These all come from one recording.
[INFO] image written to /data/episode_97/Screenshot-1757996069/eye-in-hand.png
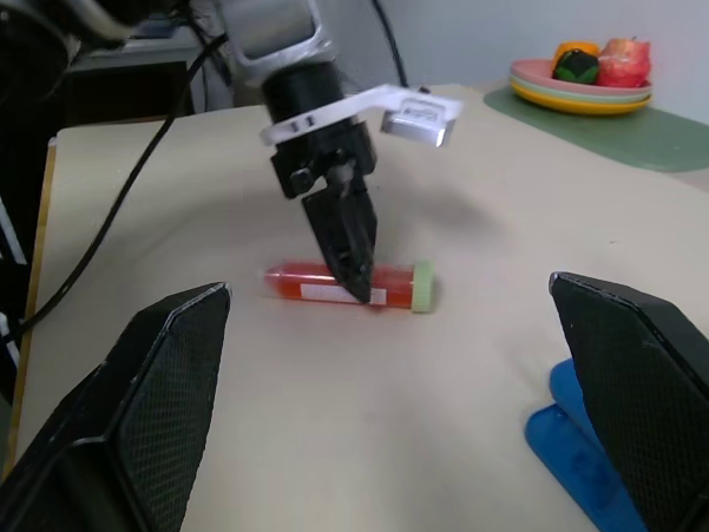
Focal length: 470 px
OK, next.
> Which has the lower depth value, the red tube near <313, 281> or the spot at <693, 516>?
spot at <693, 516>
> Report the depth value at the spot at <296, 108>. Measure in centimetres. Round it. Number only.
27
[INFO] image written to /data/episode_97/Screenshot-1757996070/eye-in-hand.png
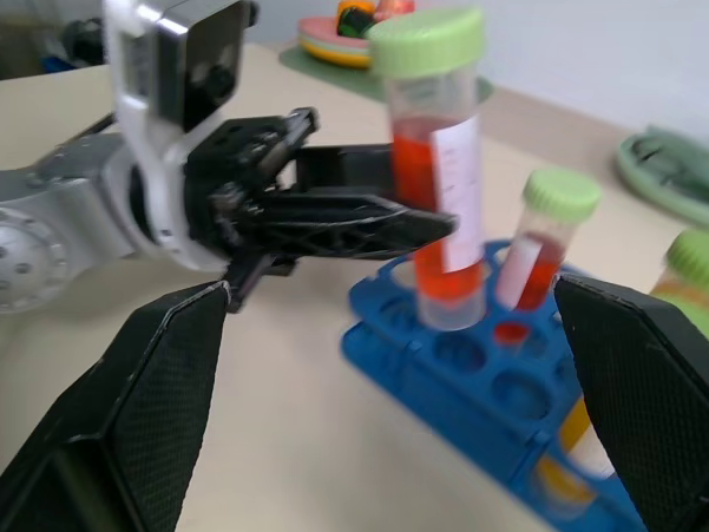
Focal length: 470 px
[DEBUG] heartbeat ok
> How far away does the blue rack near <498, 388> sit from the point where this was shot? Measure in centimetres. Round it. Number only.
22
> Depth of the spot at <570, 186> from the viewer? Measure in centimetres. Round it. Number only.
22
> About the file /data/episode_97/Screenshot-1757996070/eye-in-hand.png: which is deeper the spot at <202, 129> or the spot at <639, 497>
spot at <202, 129>
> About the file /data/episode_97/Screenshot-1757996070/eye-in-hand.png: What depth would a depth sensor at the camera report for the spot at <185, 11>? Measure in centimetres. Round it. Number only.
14
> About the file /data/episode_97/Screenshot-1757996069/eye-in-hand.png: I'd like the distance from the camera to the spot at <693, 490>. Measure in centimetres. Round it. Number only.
6
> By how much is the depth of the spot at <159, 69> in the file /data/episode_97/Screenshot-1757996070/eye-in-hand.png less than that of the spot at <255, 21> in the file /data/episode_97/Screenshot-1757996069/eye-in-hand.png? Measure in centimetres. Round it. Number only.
10
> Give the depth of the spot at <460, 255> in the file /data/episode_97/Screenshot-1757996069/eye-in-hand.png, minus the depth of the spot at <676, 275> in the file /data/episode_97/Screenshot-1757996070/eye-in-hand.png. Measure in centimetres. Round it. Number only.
17
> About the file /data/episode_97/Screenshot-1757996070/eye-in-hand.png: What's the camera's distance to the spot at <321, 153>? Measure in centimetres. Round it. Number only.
21
